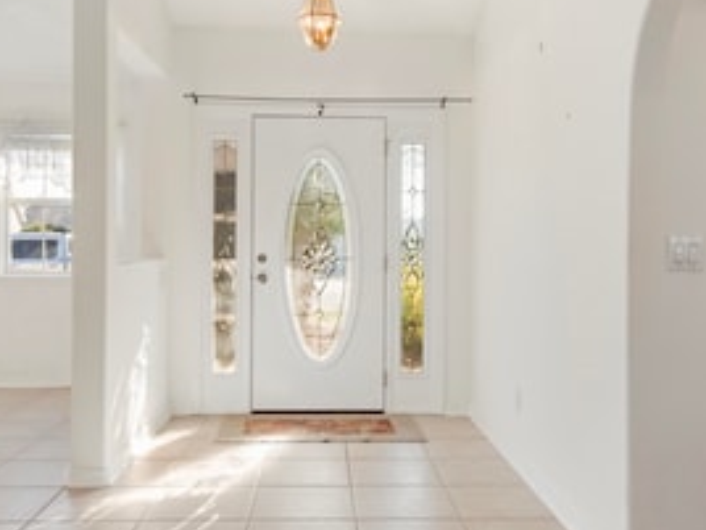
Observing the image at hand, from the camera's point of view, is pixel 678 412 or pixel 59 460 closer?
pixel 678 412

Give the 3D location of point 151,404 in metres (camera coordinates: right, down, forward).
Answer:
(-1.19, 0.82, 5.12)

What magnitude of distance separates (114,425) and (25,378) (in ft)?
9.45

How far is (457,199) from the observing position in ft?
18.9

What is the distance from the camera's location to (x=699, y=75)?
9.06 ft

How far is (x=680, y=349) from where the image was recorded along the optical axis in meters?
2.79

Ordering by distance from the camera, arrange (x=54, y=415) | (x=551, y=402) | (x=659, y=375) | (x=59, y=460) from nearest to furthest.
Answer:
1. (x=659, y=375)
2. (x=551, y=402)
3. (x=59, y=460)
4. (x=54, y=415)

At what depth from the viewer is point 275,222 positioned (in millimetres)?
5742

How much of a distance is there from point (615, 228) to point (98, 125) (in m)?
2.33

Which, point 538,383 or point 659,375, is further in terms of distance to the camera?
point 538,383

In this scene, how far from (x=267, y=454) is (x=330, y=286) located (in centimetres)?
144

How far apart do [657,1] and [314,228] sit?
342cm

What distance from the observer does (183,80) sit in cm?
562

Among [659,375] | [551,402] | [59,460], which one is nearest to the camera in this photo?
[659,375]

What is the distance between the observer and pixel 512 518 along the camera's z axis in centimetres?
366

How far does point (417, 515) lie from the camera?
3682mm

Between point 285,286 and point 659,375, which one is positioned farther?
point 285,286

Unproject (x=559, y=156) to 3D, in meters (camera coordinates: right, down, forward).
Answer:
(0.86, -0.45, 3.58)

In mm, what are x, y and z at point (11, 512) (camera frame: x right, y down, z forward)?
(-1441, 1040, 3684)

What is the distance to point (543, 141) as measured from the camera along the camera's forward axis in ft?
12.6

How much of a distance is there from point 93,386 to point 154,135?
2097 millimetres

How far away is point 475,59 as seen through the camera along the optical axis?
18.5 ft

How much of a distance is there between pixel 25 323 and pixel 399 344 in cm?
296
